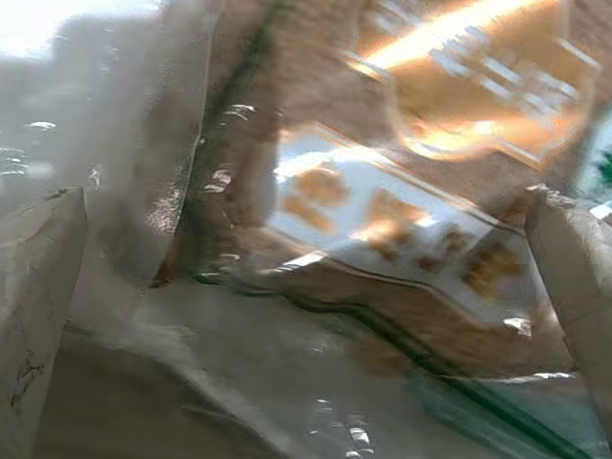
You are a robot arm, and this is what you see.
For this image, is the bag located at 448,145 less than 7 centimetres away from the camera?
No.
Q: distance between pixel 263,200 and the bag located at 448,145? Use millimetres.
47 millimetres.
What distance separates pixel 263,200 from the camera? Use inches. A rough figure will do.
6 inches.
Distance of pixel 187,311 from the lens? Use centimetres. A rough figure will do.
15 centimetres.
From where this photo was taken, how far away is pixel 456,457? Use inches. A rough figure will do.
6 inches.
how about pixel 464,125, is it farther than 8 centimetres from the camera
Yes.
